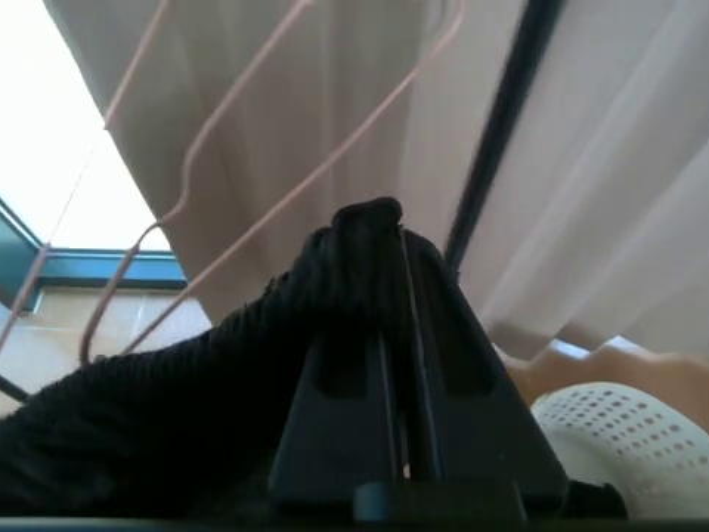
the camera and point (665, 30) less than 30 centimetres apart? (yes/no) No
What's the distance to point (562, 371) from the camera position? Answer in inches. Around 52.9 inches
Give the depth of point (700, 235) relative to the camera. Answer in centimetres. Around 83.1 centimetres
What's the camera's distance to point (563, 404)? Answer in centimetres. Around 102.9 centimetres
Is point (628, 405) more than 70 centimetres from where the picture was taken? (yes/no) Yes
